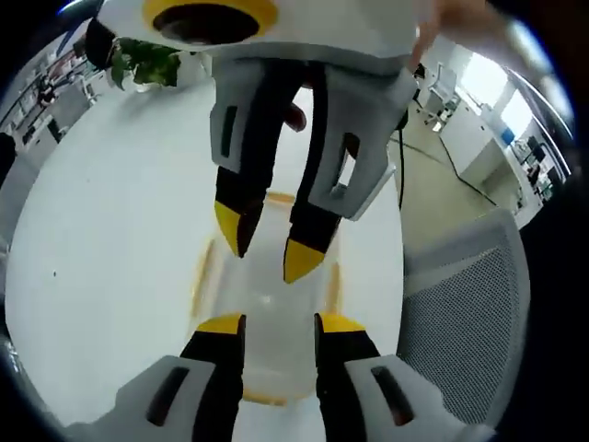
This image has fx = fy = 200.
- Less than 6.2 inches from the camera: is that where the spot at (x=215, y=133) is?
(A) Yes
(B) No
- A
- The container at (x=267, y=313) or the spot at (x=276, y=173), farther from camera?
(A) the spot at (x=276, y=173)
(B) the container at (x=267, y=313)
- A
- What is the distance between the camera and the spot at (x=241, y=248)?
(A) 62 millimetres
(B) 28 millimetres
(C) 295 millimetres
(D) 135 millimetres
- D
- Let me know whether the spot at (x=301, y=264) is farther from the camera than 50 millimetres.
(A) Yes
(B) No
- A
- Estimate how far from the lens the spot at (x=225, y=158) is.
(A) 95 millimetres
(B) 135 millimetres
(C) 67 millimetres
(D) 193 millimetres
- A
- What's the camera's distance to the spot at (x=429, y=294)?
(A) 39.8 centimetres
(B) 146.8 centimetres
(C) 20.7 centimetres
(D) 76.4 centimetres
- C
